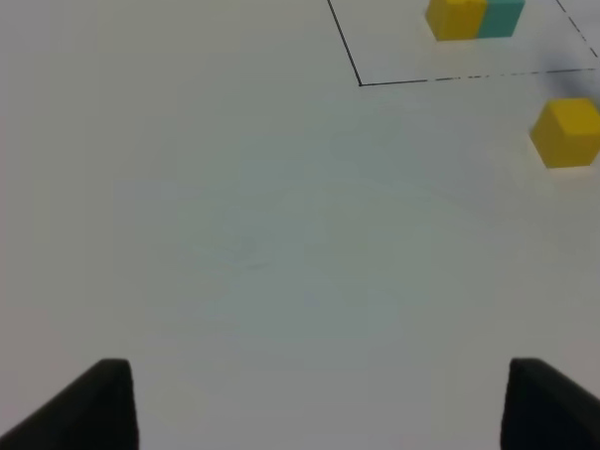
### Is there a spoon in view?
No, there is no spoon in view.

### For this image, determine the depth of the spot at pixel (66, 264). Report lengths in meters.
about 0.394 meters

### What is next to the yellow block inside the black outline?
A teal block is next to the yellow block.

### Could you estimate how far the spot at pixel (346, 233) is from the camera? Report lengths in meters.
about 0.420 meters

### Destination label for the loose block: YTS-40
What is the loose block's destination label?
YTS-40

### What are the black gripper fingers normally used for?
Grasping and holding objects

